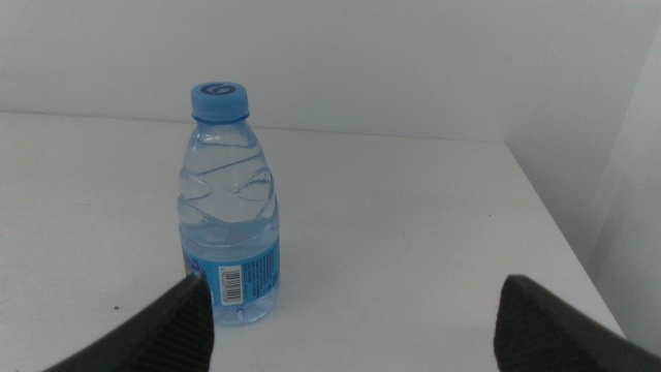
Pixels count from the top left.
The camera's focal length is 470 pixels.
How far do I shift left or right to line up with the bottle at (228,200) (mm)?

70 mm to the left.

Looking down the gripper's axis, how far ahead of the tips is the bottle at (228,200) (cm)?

16.5 cm.

